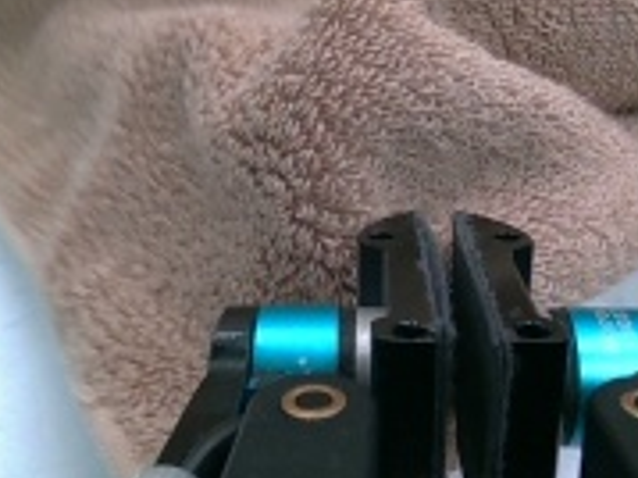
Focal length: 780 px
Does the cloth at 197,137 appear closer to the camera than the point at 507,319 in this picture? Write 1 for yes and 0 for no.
0
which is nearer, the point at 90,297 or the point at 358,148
the point at 358,148
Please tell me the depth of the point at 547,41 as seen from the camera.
around 16.4 cm
